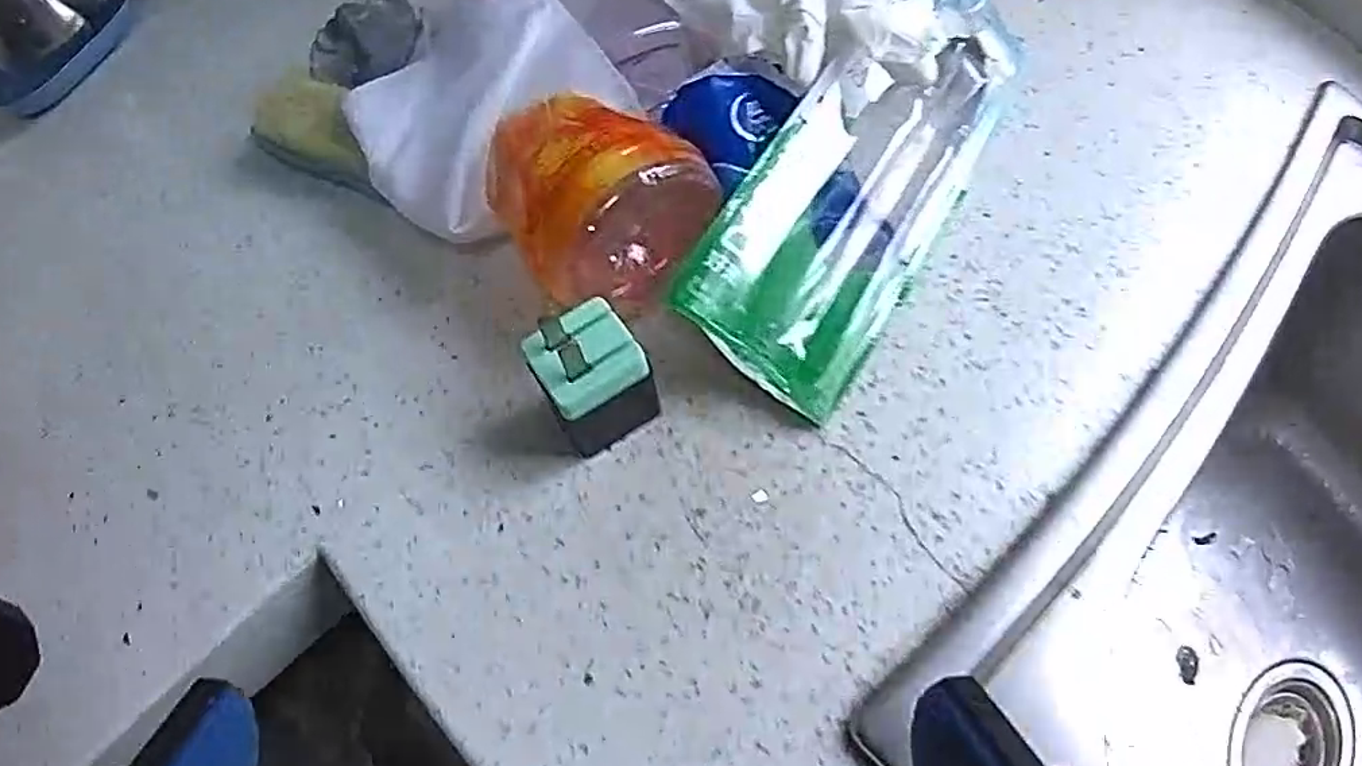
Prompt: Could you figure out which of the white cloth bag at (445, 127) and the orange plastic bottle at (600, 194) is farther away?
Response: the white cloth bag

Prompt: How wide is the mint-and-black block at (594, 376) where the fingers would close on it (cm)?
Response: 2.9 cm wide.

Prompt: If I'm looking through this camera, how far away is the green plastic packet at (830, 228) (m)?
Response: 0.239 m from the camera.

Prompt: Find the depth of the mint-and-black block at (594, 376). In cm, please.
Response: Its depth is about 22.0 cm.

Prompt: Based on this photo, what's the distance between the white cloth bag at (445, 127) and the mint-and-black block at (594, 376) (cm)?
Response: Looks like 11.3 cm.

